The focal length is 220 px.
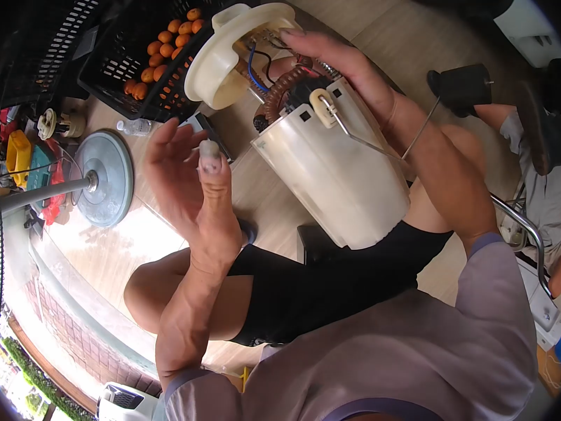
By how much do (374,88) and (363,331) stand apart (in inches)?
14.51

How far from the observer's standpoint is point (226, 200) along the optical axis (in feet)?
0.526

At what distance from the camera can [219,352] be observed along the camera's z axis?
90.1 centimetres

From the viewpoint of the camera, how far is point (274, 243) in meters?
0.753

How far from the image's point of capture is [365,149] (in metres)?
0.142

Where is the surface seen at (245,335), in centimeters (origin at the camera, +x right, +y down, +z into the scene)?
(-7.2, 25.3, 38.1)

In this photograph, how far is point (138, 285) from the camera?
11.39 inches

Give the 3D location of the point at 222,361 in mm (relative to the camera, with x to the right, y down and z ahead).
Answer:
(-303, 779, 881)

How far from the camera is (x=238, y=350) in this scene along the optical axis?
88.7 cm

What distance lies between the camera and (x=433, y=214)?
0.290 m

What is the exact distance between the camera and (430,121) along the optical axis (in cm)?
17.0

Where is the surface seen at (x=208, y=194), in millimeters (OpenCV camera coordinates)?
(-53, -12, 152)

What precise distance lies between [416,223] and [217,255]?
321 mm

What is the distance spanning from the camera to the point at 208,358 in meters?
0.903
